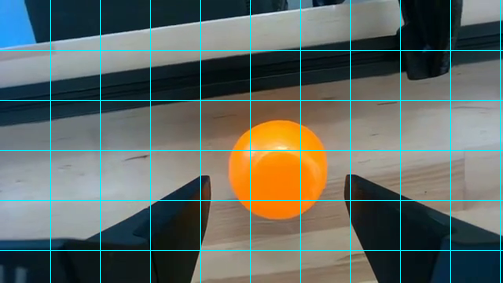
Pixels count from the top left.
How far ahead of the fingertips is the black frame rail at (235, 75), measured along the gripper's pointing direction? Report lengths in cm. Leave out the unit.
5.0
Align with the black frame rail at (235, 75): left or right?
left
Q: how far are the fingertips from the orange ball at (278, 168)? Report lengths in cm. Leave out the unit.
1.1
